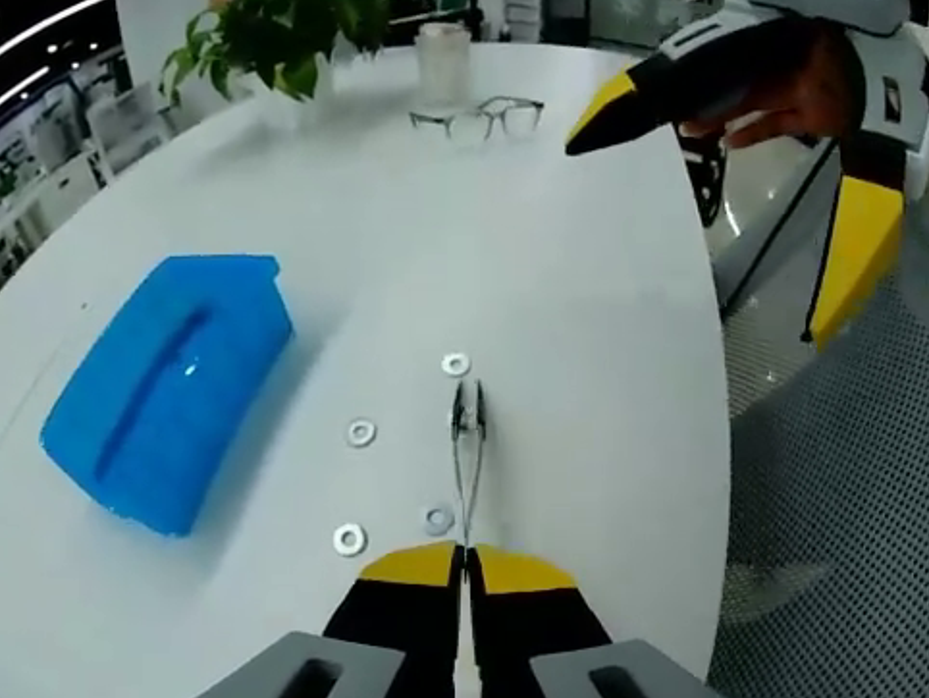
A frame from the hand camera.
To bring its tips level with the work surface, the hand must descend 52 mm.
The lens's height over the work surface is 178 mm.
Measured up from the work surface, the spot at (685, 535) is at 0 mm.
